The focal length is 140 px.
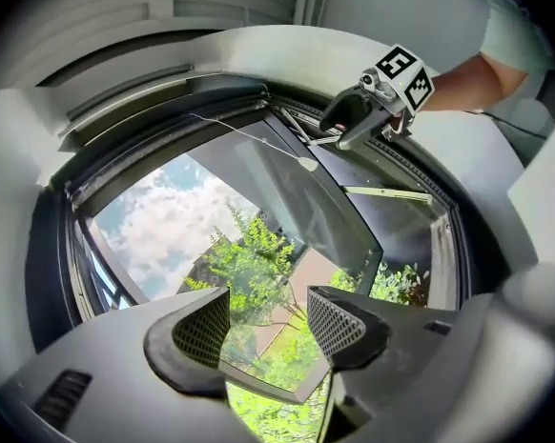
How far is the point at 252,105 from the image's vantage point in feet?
1.38

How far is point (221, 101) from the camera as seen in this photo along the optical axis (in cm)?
33.5

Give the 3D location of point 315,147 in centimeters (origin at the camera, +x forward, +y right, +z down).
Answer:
(49.5, 14.2, -27.6)

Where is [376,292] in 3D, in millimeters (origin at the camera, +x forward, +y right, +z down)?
(531, 432, 313)

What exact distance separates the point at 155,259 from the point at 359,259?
0.67 meters

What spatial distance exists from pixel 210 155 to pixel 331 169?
1.389ft

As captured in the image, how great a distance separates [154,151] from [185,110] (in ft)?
0.44

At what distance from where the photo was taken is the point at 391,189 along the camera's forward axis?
1.356ft

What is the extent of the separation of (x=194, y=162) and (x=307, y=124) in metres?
0.39

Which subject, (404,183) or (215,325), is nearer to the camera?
(215,325)

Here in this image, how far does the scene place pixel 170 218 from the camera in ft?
0.91

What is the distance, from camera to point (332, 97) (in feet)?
1.22

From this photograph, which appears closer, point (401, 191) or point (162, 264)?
point (162, 264)

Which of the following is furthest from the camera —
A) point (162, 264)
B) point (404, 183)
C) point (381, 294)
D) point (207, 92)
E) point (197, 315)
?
point (381, 294)

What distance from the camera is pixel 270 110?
0.46 m

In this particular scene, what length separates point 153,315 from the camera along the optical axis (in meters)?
0.05

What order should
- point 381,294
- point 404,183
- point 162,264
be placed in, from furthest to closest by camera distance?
point 381,294 > point 404,183 > point 162,264

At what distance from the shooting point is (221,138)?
0.40m

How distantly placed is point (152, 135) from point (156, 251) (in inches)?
10.38

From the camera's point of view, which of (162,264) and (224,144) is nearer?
(162,264)

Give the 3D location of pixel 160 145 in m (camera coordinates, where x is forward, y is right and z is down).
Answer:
(0.276, -0.294, -0.193)

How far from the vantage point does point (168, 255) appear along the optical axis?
252mm
